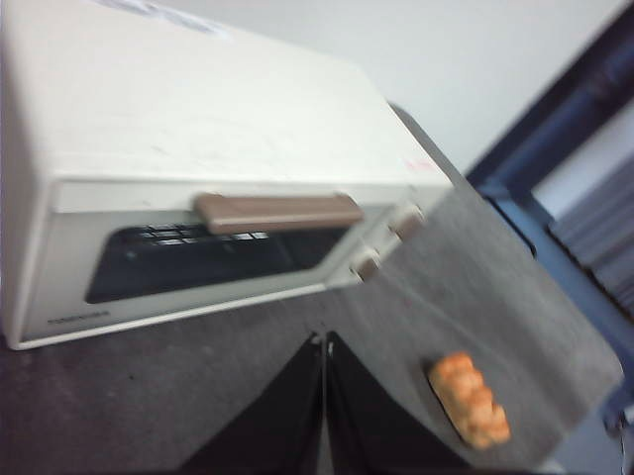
If the bread were picked up and set down at the beige handle, it would have traveled across the image to the left.
The way the beige handle must go, vertically in the frame, to land at the bread is down.
Against the beige handle, in depth from the camera, the bread is farther.
